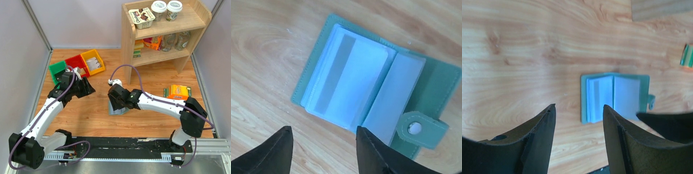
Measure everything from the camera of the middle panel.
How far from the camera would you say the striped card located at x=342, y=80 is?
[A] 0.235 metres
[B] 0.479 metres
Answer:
A
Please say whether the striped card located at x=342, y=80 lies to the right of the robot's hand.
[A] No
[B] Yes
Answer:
B
